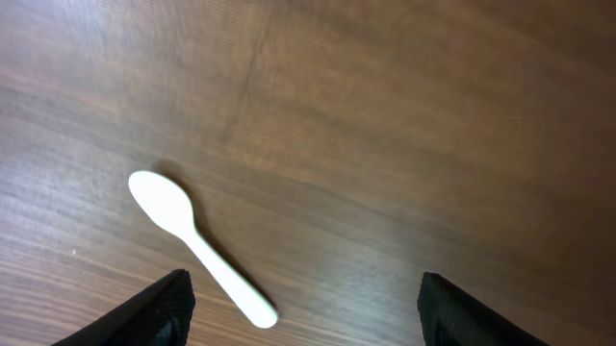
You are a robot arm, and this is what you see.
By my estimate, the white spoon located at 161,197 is 221 mm from the camera.
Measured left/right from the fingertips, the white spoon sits 103 mm to the left.
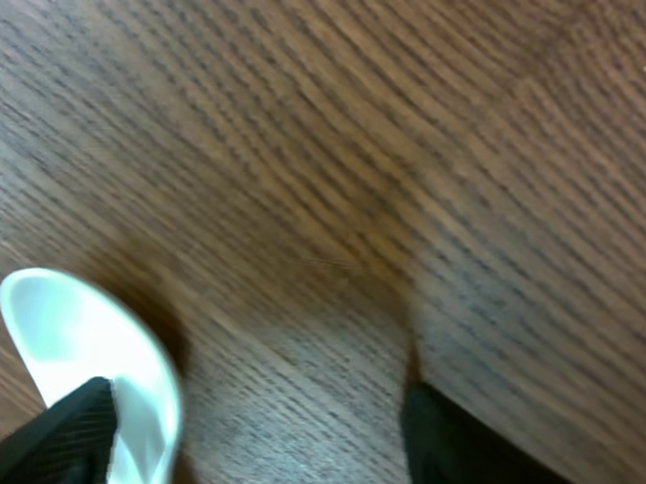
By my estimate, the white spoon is 95 mm from the camera.
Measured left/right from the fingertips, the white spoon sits 38 mm to the left.
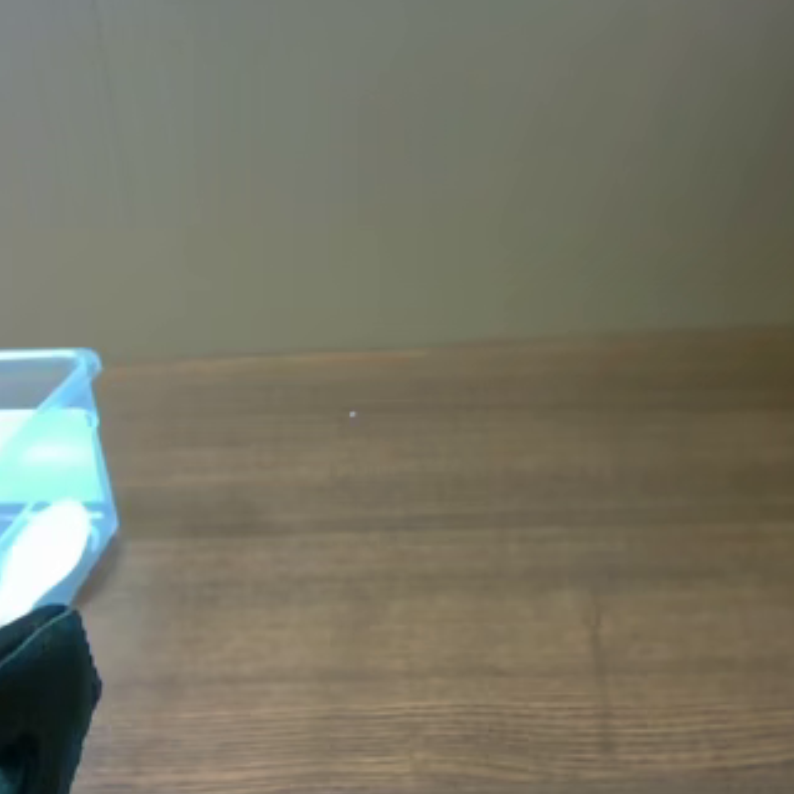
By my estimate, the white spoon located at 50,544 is 399 mm from the camera.
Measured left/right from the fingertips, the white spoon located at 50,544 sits 216 mm to the left.
